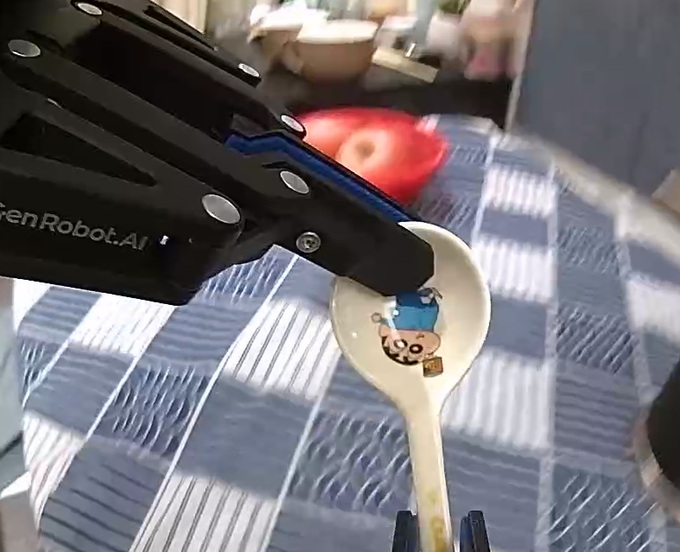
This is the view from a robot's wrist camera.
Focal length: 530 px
What's the z-distance of pixel [505, 311] from the camera? (in millimetres) Return JSON.
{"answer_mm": 401}
Given pixel [285, 443] and pixel [41, 367], return the one farther from the camera. Return JSON.
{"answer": "pixel [41, 367]"}
How far is pixel [276, 160] from where the picture was taken? (in millimetres) Return JSON.
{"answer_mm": 117}
What's the range from the camera to pixel [530, 400]? (in millimetres) Return JSON.
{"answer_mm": 329}
